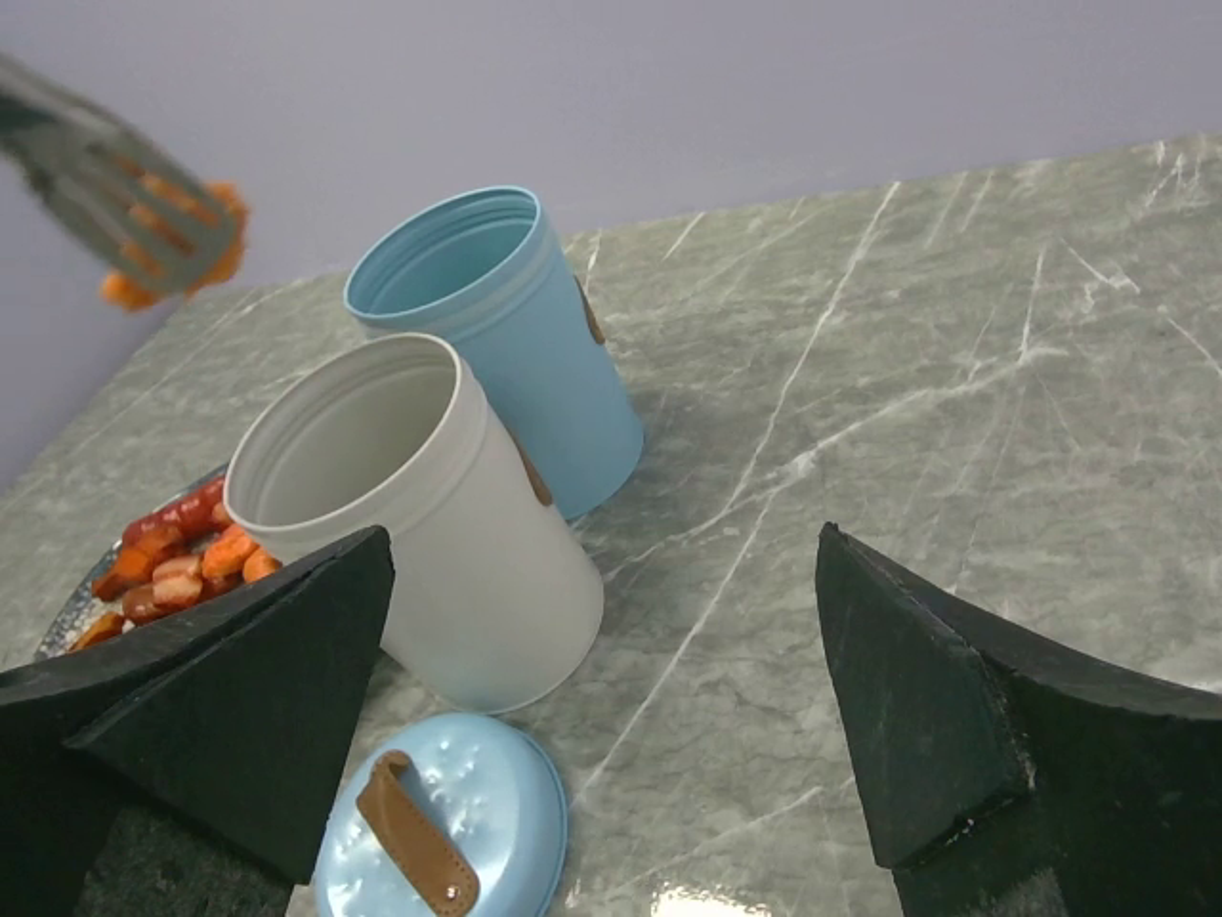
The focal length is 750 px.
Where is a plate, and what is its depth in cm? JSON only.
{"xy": [79, 612], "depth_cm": 49.8}
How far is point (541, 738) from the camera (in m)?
0.35
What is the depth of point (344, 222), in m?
0.73
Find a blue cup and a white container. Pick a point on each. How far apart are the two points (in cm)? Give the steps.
Blue cup: pixel (524, 335), depth ~ 35.5 cm
White container: pixel (388, 438), depth ~ 35.5 cm
Offset across the image ~ 8.1 cm
Depth offset = 35.5 - 35.5 = 0.0 cm
Total distance = sqrt(offset across the image**2 + depth offset**2) = sqrt(8.1**2 + 0.0**2) = 8.1 cm
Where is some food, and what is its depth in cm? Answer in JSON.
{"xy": [176, 564], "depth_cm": 46.9}
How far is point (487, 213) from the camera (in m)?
0.40
